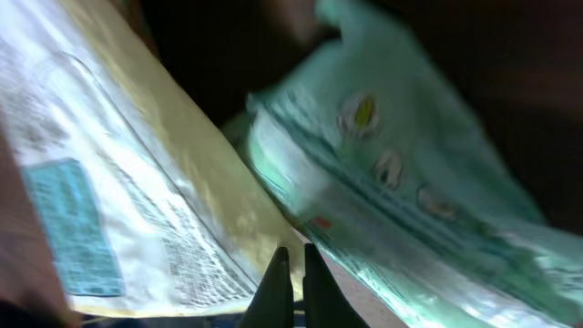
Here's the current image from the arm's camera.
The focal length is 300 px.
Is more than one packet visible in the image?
Yes, more than one.

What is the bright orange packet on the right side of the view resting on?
The packet on the right is green rather than bright orange, and it rests on a dark surface.

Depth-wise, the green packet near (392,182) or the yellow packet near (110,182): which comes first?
The green packet

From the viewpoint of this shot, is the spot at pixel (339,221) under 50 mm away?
No

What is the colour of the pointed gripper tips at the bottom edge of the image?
Black

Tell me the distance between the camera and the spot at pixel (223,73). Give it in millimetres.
106 mm

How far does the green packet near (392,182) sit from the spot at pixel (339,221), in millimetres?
19 mm

